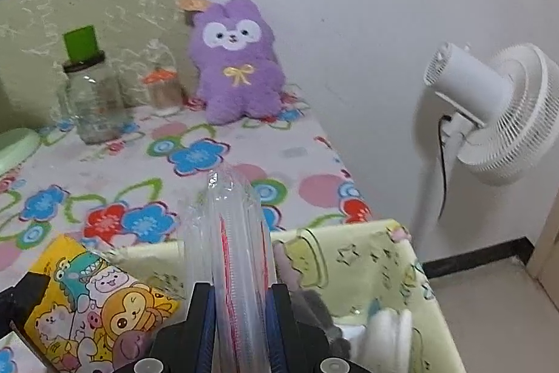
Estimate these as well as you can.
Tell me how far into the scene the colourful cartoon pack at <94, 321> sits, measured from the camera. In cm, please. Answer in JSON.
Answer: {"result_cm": 12.4}
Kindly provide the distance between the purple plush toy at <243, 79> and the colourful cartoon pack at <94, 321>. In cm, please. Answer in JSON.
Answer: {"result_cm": 47.4}
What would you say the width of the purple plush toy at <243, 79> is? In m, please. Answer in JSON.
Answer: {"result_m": 0.121}
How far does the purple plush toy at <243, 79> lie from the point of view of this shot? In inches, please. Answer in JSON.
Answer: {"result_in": 21.2}
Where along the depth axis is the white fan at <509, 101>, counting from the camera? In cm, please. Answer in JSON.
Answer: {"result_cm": 50.9}
